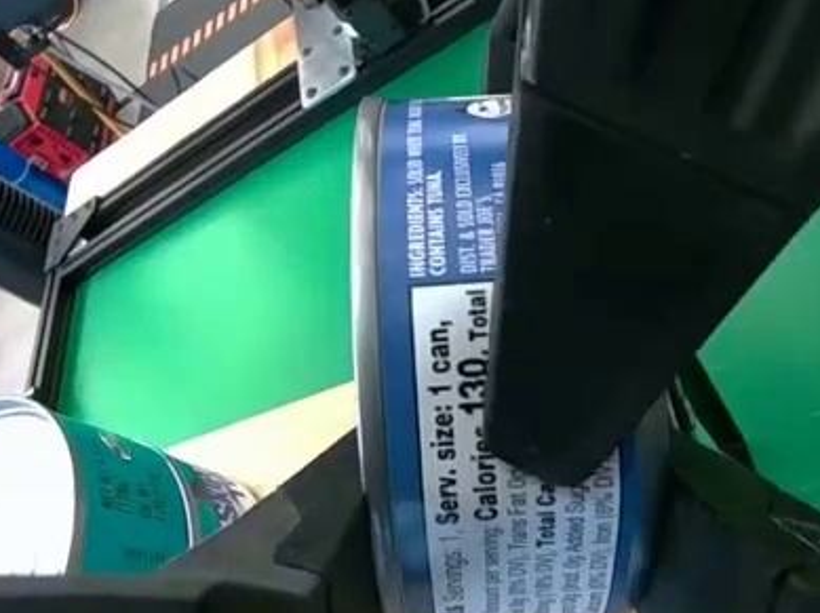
The estimated depth of the blue-labelled tin @ column 511, row 552 from the camera is 3.1 inches.
